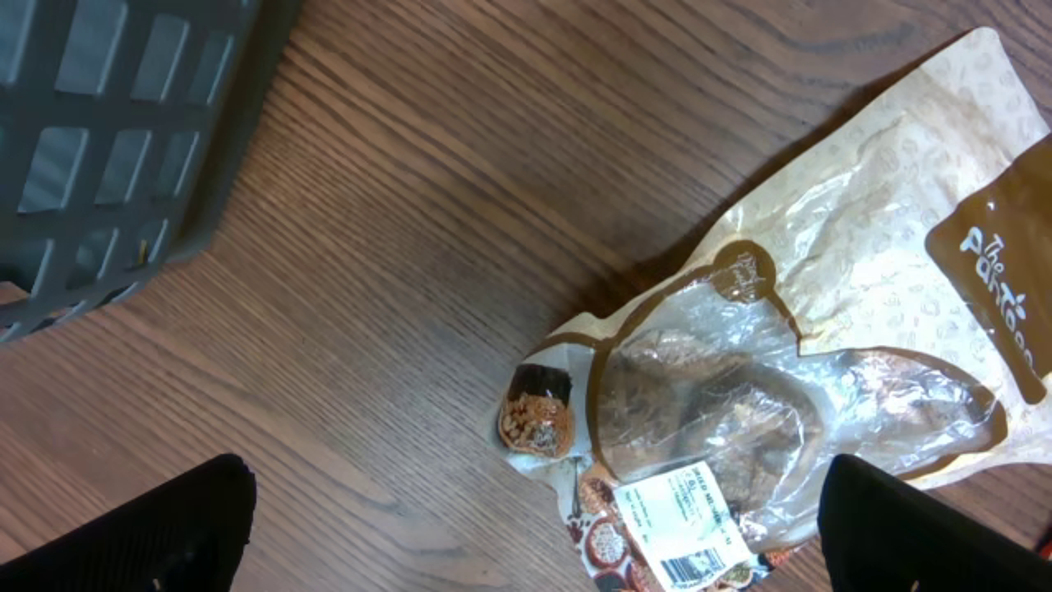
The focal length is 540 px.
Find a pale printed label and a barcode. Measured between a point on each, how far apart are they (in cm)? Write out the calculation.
Pale printed label: at (674, 507), depth ≈ 20.9 cm
Barcode: at (699, 566), depth ≈ 20.8 cm
Offset across the image ≈ 2.5 cm
Depth offset = 20.9 - 20.8 = 0.1 cm
Distance = √(offset across the image² + depth offset²) = √(2.5² + 0.1²) = 2.5 cm
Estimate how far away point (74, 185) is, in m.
0.152
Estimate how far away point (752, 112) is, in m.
0.197
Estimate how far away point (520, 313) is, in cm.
23.1
